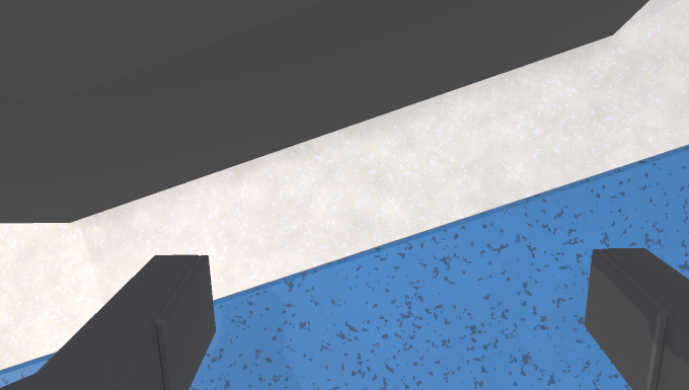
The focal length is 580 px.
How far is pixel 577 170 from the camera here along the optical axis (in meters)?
1.063

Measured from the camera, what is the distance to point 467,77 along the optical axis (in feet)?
3.372

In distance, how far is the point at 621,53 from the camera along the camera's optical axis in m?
1.062

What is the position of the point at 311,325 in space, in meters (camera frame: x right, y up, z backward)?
(-0.016, -0.065, -0.284)

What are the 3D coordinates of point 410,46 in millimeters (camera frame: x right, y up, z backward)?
(86, 191, -739)

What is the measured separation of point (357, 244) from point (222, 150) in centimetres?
31.5

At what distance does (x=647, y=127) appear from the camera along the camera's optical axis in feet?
3.444

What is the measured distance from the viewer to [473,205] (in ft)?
3.562

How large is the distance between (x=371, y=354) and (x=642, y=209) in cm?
14.7

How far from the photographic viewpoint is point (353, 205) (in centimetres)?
111.6

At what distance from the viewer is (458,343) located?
0.274 metres

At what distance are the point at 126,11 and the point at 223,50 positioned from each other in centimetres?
13.5

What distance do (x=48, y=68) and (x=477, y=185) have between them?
0.783 meters

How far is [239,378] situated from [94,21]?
29.8 centimetres

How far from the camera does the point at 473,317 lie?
0.899 feet

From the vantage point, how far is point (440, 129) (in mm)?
1100

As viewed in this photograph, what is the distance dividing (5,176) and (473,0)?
0.615m

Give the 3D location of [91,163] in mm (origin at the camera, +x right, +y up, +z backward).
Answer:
(-349, 43, -811)
